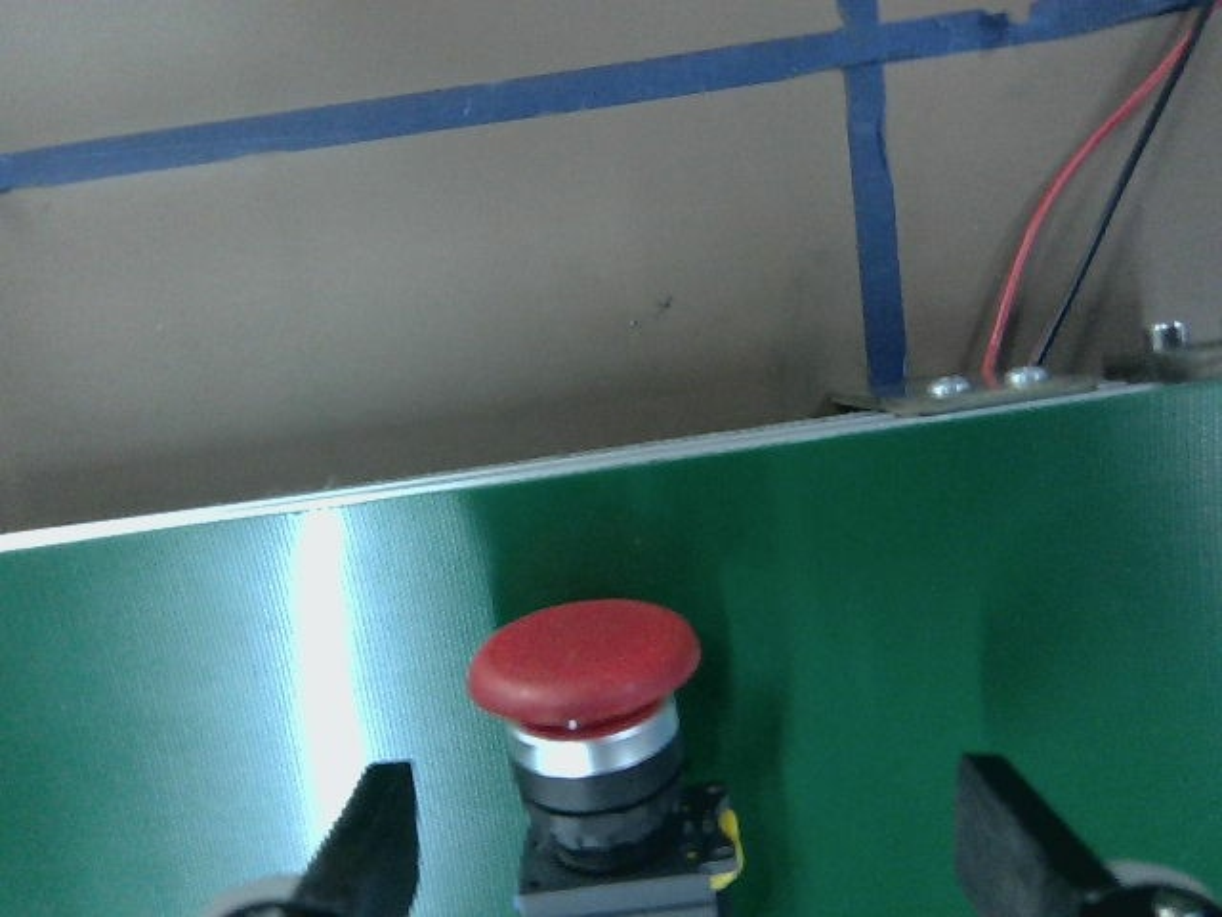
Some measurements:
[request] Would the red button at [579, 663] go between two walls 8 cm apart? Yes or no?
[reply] Yes
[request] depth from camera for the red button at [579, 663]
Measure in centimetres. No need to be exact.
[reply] I'd say 14 cm.
